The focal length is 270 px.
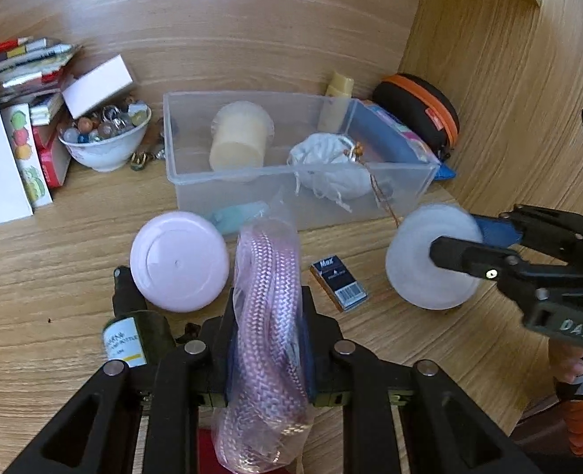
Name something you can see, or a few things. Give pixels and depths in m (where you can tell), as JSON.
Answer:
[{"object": "small dark blue box", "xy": [338, 284], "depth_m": 0.209}, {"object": "white drawstring pouch", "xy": [332, 166], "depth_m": 0.197}, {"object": "bagged pink braided cord", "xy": [267, 295]}, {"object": "clear plastic bin", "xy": [272, 188]}, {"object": "cream cylinder", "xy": [239, 137], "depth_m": 0.232}, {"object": "worktop", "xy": [28, 339]}]

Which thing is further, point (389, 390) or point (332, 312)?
point (332, 312)

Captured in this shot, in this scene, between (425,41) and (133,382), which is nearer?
(133,382)

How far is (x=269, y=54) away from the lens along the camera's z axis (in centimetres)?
30.5

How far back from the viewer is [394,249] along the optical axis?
0.545ft

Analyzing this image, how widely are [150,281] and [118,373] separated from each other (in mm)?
87

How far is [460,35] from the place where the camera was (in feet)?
0.883

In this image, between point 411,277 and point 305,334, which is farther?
point 411,277

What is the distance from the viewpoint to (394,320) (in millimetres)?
206

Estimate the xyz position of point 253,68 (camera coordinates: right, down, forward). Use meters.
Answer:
(-0.048, -0.224, 0.312)

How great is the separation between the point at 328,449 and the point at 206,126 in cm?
32.1

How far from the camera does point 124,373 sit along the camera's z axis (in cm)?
6.0

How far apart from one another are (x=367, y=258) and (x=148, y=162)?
0.250 metres

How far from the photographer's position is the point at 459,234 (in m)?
0.140

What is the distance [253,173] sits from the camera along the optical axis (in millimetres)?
170

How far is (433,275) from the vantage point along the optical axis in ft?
0.501

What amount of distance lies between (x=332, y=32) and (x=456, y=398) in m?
0.424

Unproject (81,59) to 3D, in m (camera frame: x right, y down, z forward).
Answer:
(-0.234, -0.202, 0.188)
